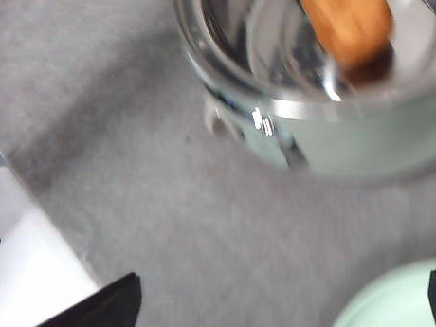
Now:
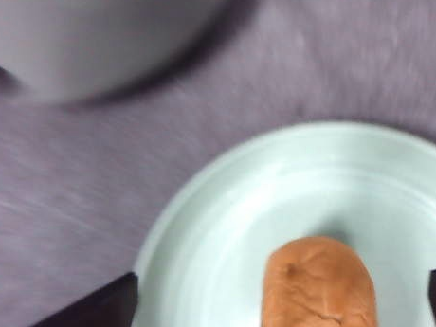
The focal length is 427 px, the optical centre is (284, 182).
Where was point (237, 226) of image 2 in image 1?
[415, 310]
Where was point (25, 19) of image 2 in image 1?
[350, 151]
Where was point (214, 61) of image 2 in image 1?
[430, 176]
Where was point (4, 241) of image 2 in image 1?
[235, 245]
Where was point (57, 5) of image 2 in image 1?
[374, 149]
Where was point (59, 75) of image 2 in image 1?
[338, 172]
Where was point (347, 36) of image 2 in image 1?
out of view
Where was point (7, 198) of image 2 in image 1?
[245, 215]
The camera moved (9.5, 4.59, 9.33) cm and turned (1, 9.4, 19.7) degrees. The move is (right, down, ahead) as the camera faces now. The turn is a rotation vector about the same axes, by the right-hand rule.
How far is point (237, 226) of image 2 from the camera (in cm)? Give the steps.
In image 1: (415, 310)
Lens distortion: small
Without the rotation = (415, 310) rotated by (-1, -9.4, -19.7) degrees = (378, 274)
Shift in x = 378 − 237 = 141 px
Pixels from centre = 378 − 284 = 94 px
Depth = (focal length × move right − pixels from centre × move ahead) ÷ shift = (427 × 9.5 − 94 × 9.33) ÷ 141 = (4056.5 − 877.02) ÷ 141 = 3179.48 ÷ 141 = 22.5 cm
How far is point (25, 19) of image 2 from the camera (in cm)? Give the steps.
In image 1: (350, 151)
Lens distortion: small
Without the rotation = (350, 151) rotated by (-1, -9.4, -19.7) degrees = (268, 150)
Shift in x = 268 − 25 = 243 px
Pixels from centre = 268 − 284 = -16 px
Depth = (focal length × move right − pixels from centre × move ahead) ÷ shift = (427 × 9.5 − (-16) × 9.33) ÷ 243 = (4056.5 − (-149.28)) ÷ 243 = 4205.78 ÷ 243 = 17.3 cm
